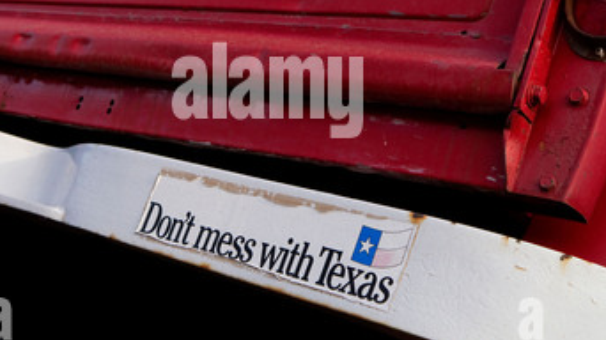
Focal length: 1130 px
Operator: How much length does the texas flag on sticker have?
Robot: 0.07 m
Operator: How far does the camera sit from the texas flag on sticker?
Robot: 1.34 m
